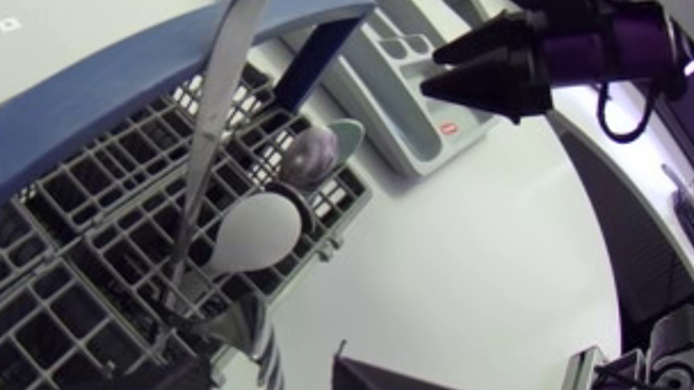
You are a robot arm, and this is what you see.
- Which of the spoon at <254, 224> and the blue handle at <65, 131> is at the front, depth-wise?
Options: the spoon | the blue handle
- the blue handle
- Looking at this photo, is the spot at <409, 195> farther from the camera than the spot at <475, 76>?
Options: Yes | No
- Yes
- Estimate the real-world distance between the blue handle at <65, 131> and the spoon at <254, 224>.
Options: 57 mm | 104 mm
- 104 mm
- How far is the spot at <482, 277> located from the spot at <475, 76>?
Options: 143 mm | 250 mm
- 250 mm
